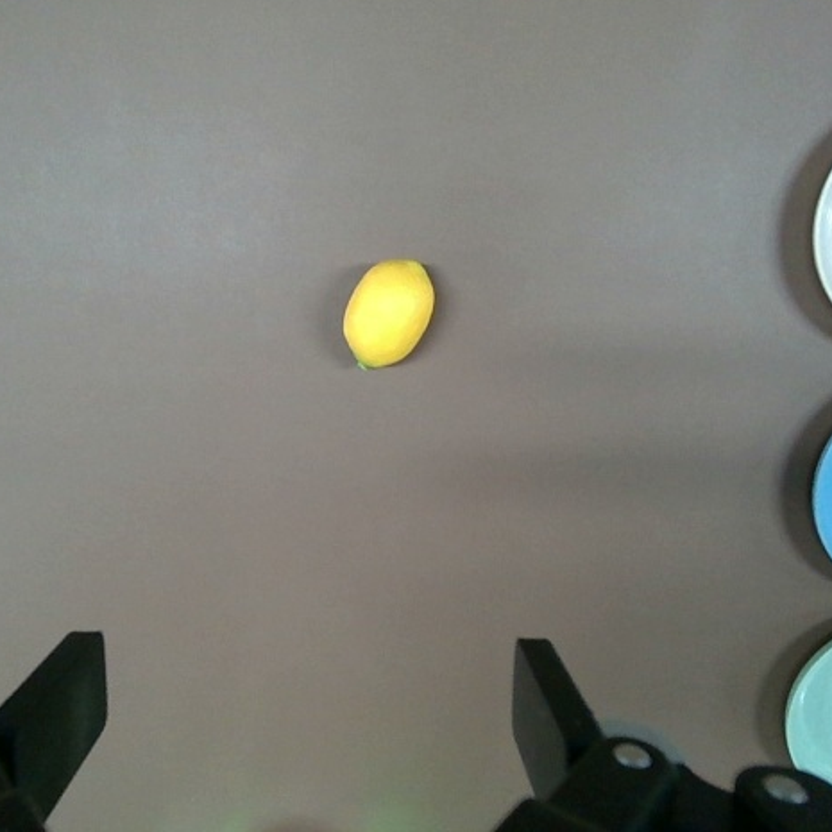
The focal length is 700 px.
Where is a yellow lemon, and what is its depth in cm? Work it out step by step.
Position in the image: (389, 312)
Edges: (389, 260), (389, 365)
Apparent size = 365 − 260 = 105 px
True size ≈ 8.1 cm
Distance from the camera = focal length × true size / apparent size = 700 × 8.1 / 105 = 54.0 cm
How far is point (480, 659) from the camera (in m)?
0.64
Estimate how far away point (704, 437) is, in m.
0.58
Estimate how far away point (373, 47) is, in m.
0.54
